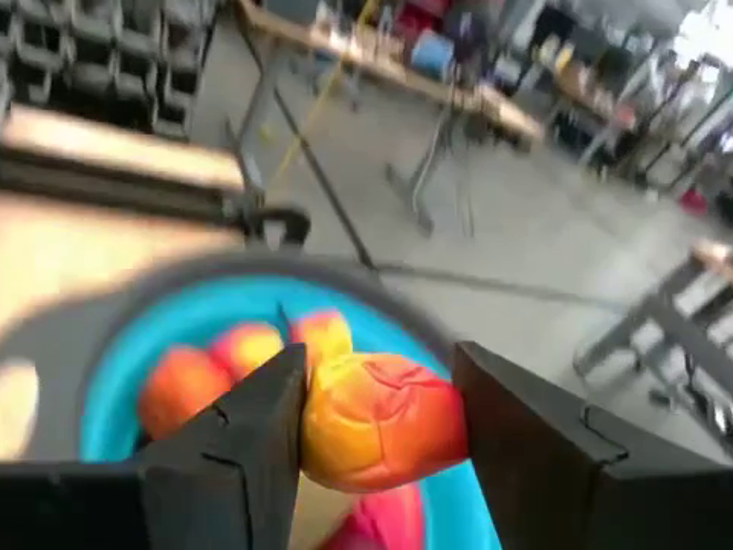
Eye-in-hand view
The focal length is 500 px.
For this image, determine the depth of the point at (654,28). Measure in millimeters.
I'd say 5221 mm.
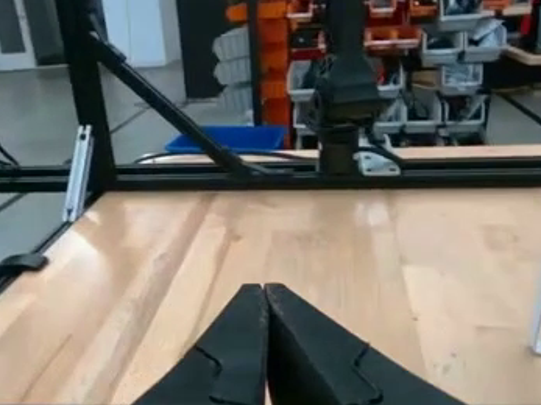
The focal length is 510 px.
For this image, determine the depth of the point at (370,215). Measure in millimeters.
I'd say 649 mm.
